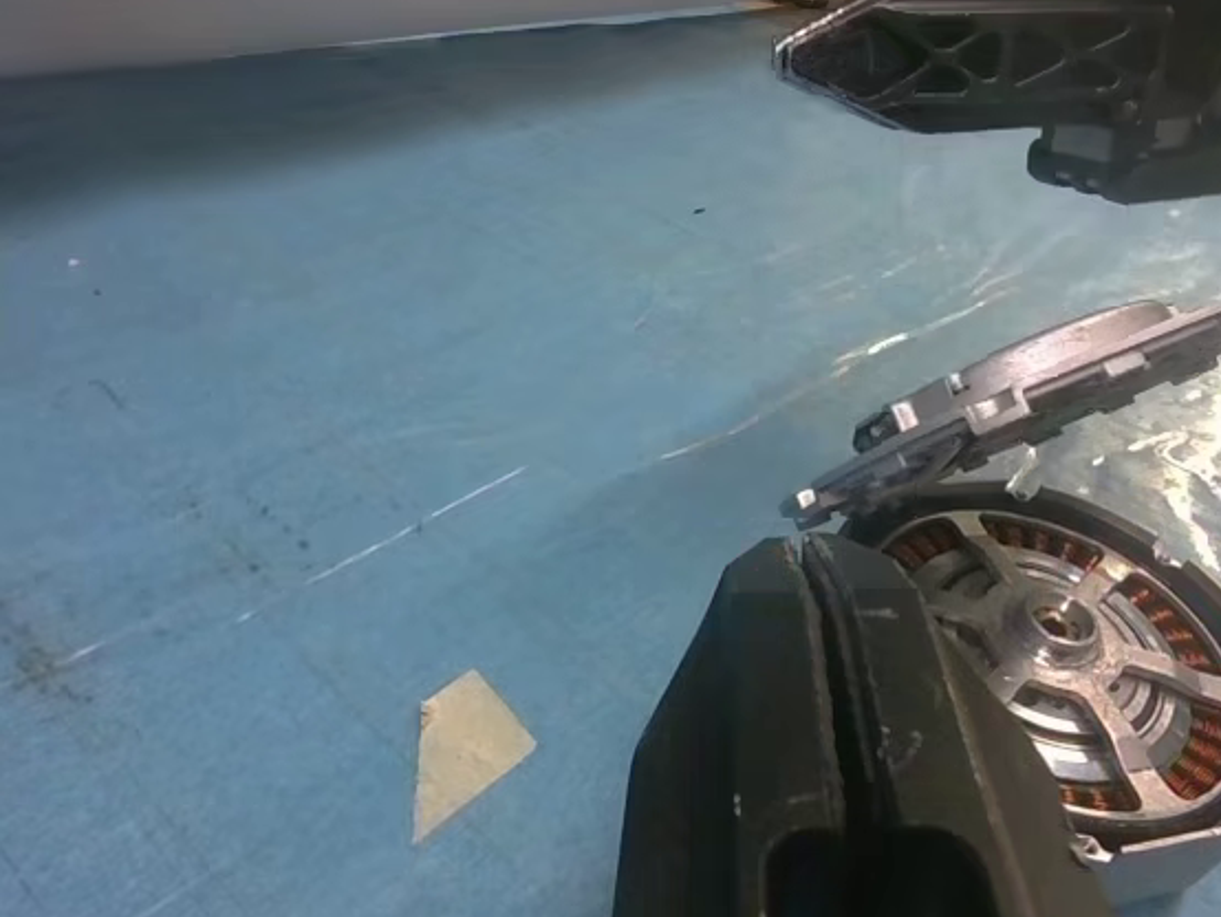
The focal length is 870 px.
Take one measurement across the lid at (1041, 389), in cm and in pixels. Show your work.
Physical size ~ 2.0 cm
Edge pixels: (1021, 343), (1060, 432)
Apparent size = sqrt((1060 - 1021)**2 + (432 - 343)**2) = 97 px
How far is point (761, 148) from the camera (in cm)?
46.3
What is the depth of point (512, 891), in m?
0.154
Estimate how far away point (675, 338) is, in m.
0.303
